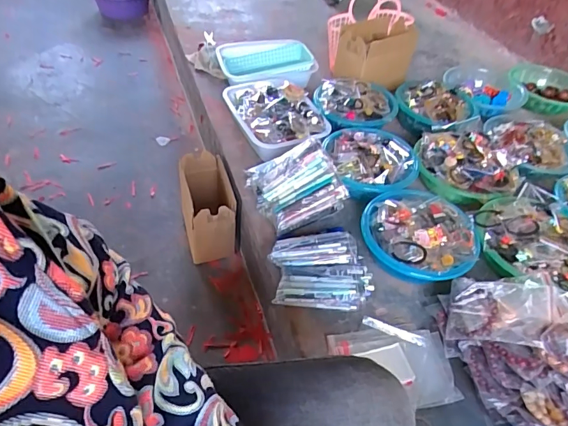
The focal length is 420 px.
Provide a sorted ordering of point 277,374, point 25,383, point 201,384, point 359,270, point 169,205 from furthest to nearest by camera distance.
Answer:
point 169,205 → point 359,270 → point 277,374 → point 201,384 → point 25,383

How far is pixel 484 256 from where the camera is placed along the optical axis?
81.6 centimetres

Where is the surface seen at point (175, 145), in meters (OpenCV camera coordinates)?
(-0.362, -0.226, 1.387)

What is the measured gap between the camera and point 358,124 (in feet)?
3.508

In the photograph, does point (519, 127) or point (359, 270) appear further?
point (519, 127)

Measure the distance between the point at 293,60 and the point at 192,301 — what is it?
2.695 ft

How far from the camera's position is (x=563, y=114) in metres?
1.288

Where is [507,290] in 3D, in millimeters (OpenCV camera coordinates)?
(381, 133, 717)

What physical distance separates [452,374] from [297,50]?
1.012 meters

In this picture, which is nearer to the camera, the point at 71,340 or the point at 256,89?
the point at 71,340

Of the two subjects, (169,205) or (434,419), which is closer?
(434,419)

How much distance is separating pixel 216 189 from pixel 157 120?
1.926 ft

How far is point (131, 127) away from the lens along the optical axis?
57.66 inches

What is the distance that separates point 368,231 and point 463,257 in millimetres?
181

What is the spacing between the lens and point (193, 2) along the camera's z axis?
1716 mm

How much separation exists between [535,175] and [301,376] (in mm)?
898

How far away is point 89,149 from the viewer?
1.343 m

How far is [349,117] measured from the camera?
3.547ft

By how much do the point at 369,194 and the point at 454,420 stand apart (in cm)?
46.4

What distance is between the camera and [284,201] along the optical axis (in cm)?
86.6

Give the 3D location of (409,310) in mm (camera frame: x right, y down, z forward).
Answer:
(236, 186, 785)

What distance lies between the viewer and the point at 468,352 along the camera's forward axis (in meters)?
0.697

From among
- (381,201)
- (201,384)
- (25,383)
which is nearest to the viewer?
(25,383)
